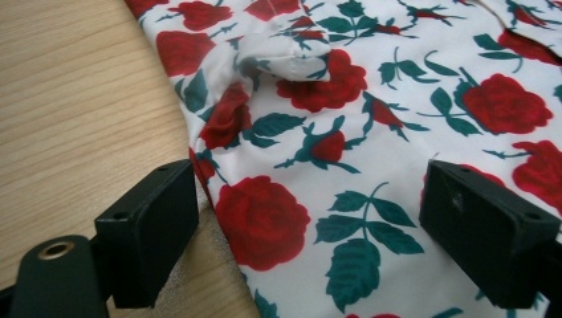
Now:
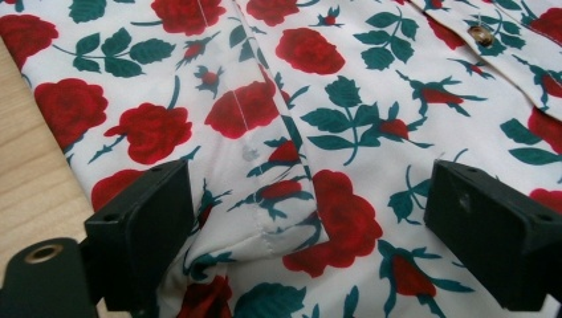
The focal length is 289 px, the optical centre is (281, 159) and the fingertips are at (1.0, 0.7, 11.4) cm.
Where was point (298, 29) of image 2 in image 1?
out of view
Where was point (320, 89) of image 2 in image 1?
[333, 5]
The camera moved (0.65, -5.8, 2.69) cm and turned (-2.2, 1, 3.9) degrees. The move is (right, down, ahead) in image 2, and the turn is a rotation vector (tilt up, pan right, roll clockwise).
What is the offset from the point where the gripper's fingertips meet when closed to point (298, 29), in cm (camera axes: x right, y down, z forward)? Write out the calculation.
Match in image 1: out of view, so can't triangulate
Depth by eye ≈ 13.7 cm
Right of the camera = (x - centre x) × depth / focal length = (298 - 281) × 13.7 / 289 = 0.8 cm
Down from the camera = (y - centre y) × depth / focal length = (29 - 159) × 13.7 / 289 = -6.2 cm
Offset = (right, down, depth) - fingertips = (0.8, -6.2, 13.7) - (1.0, 0.7, 11.4) = (-0.2, -6.9, 2.3) cm
If I closed now, would that point be between the fingertips? no
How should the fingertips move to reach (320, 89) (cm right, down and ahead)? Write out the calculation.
Match in image 1: (333, 5)
Lens distortion: small
Corrected for the turn = (333, 5) rotated by (2.2, -1, -3.9) degrees = (318, -12)
Shift in y = -12 - 89 = -101 px
Pixels from centre = -12 - 159 = -171 px
Depth = (focal length × move down - pixels from centre × move ahead) / shift = (289 × (-5.8) - (-171) × 2.69) / (-101) = (-1676.2 - (-459.99)) / (-101) = -1216.21 / (-101) = 12.0 cm
Right of the camera = (x - centre x) × depth / focal length = (320 - 281) × 12.0 / 289 = 1.6 cm
Down from the camera = (y - centre y) × depth / focal length = (89 - 159) × 12.0 / 289 = -2.9 cm
Offset = (right, down, depth) - fingertips = (1.6, -2.9, 12.0) - (1.0, 0.7, 11.4) = (0.6, -3.6, 0.6) cm
If I closed now, would that point be between the fingertips? no
